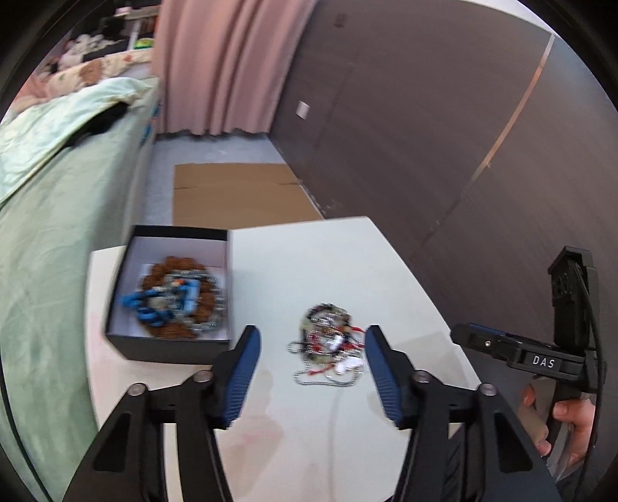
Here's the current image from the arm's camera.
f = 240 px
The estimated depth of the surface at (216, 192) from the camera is 101.4 centimeters.
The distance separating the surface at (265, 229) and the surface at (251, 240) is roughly 3.1 centimeters.
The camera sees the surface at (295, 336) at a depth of 23.7 centimeters.
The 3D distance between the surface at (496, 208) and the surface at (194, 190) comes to 116.4 centimeters.
